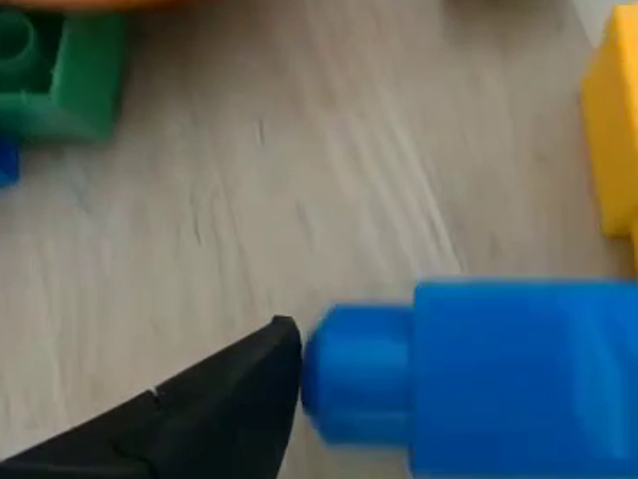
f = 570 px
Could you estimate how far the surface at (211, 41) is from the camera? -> 0.154 metres
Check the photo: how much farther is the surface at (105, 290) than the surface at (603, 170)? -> 0.029 metres
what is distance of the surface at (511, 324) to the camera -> 0.089 metres
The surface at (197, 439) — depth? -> 0.070 metres
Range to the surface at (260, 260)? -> 0.136 metres
